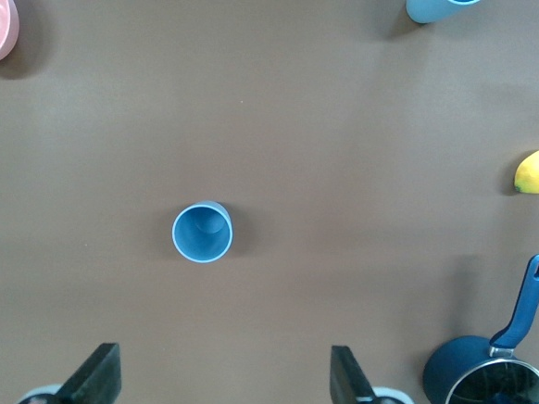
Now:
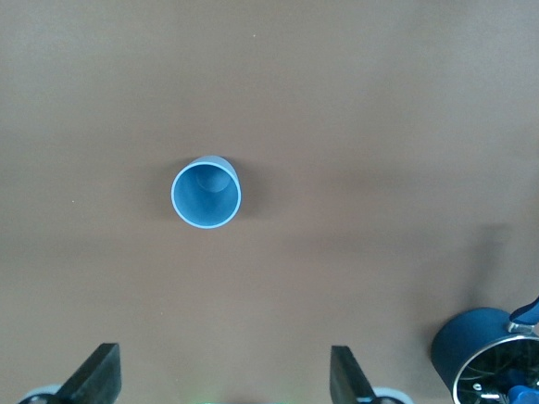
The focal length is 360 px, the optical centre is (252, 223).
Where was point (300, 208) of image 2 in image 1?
[288, 246]
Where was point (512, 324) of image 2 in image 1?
[492, 349]
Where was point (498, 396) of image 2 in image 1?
out of view
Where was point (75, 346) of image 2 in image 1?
hidden
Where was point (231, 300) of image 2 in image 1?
[229, 334]
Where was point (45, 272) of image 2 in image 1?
[58, 311]
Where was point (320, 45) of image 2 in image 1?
[297, 107]
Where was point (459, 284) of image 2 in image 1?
[441, 313]
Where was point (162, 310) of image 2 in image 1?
[164, 346]
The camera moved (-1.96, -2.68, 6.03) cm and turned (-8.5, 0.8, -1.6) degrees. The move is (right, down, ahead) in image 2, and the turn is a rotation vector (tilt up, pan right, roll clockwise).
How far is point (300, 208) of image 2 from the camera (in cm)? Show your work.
Match in image 1: (288, 246)
Lens distortion: small
Without the rotation = (288, 246) rotated by (8.5, -0.8, 1.6) degrees = (283, 193)
Parallax in x = 283 - 300 = -17 px
Pixels from centre = 283 - 252 = 31 px
Depth = (focal length * move right - pixels from centre * move ahead) / parallax = (360 * (-1.96) - 31 * 6.03) / (-17) = (-705.6 - 186.93) / (-17) = -892.53 / (-17) = 52.5 cm
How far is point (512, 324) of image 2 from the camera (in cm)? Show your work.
Match in image 1: (492, 349)
Lens distortion: small
Without the rotation = (492, 349) rotated by (8.5, -0.8, 1.6) degrees = (473, 297)
Parallax in x = 473 - 512 = -39 px
Pixels from centre = 473 - 252 = 221 px
Depth = (focal length * move right - pixels from centre * move ahead) / parallax = (360 * (-1.96) - 221 * 6.03) / (-39) = (-705.6 - 1332.63) / (-39) = -2038.23 / (-39) = 52.3 cm
